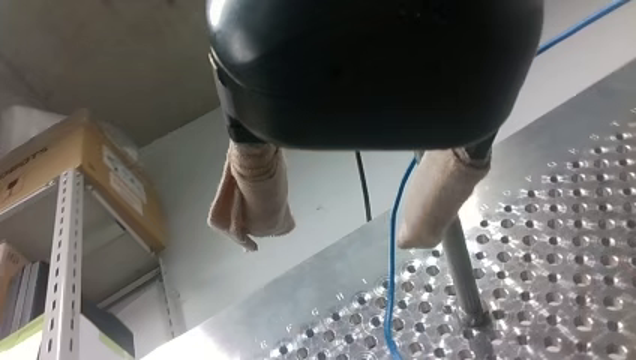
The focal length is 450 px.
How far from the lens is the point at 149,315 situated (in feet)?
4.488

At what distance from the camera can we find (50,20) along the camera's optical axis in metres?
1.854

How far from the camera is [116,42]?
2.011 meters

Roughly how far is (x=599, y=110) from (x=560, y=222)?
12.4 cm

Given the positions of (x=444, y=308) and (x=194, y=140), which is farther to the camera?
(x=194, y=140)

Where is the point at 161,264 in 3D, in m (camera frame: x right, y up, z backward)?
(-0.537, -0.234, -1.515)

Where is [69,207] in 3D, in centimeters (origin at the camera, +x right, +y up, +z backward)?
(-60.2, -3.2, -108.7)

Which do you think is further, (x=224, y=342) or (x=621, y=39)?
(x=621, y=39)

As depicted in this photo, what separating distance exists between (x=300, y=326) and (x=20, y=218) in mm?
1227

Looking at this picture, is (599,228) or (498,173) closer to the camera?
(599,228)

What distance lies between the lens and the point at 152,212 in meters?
1.622

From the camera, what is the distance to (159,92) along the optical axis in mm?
2199

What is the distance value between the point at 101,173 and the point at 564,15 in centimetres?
171.6

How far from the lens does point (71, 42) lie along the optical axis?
192.6cm

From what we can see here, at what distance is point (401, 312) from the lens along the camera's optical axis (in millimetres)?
287

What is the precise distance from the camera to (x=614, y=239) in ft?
0.890

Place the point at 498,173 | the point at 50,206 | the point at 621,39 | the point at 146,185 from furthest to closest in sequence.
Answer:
the point at 146,185 > the point at 621,39 > the point at 50,206 > the point at 498,173

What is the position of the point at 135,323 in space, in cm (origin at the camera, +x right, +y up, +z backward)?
(-55.9, -38.5, -136.6)

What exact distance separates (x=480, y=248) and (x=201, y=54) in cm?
216.5

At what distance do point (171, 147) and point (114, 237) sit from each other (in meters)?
0.847

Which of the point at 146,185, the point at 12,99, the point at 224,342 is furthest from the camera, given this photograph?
the point at 12,99

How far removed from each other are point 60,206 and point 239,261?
51.3cm

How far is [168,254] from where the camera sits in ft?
5.073
